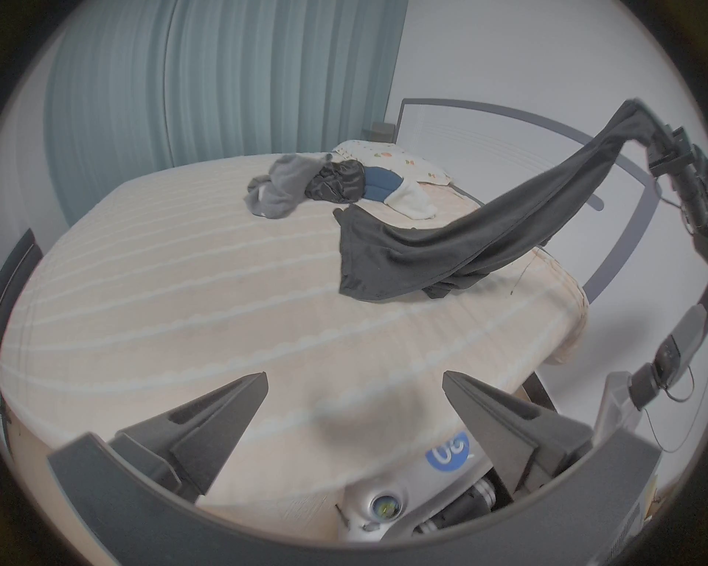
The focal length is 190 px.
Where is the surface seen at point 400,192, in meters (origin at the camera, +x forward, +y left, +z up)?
(0.481, -0.127, 0.246)

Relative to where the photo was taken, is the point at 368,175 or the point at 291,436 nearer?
the point at 291,436

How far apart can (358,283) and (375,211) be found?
0.294 meters

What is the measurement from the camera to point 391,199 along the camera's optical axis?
514mm

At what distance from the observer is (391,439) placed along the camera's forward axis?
0.508ft

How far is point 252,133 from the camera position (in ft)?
3.505

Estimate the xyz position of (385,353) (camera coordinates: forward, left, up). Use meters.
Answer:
(0.220, -0.038, -0.085)

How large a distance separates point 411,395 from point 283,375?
0.141 meters

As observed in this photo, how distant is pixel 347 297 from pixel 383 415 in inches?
6.28

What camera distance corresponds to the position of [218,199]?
466mm

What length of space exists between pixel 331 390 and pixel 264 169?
885 mm

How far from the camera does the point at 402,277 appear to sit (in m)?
0.291

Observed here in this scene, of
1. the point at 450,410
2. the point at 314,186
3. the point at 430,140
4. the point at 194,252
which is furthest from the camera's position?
the point at 430,140

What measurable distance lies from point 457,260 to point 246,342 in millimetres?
285

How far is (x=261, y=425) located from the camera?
148 mm

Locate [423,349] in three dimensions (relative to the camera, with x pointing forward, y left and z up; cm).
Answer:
(22.8, -8.9, -8.6)

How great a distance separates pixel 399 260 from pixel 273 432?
11.06 inches

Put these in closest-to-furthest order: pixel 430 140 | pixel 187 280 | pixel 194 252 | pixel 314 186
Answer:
pixel 187 280
pixel 194 252
pixel 314 186
pixel 430 140

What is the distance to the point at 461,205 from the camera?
2.237 feet

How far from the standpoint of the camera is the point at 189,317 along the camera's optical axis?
0.689 feet

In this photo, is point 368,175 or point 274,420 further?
point 368,175

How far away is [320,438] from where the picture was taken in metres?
0.150

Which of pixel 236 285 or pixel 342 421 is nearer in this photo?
pixel 342 421
